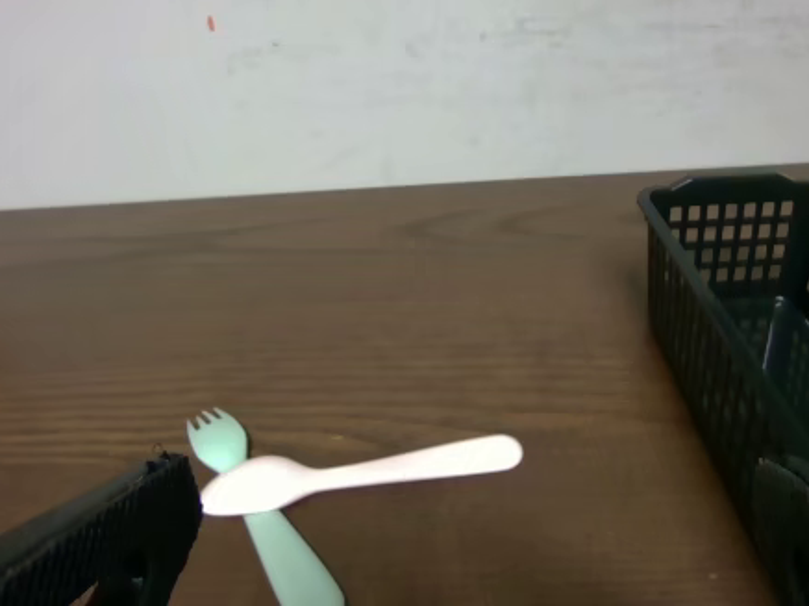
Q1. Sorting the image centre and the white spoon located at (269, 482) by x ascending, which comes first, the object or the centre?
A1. the object

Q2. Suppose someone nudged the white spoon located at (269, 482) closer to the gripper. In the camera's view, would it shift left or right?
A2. right

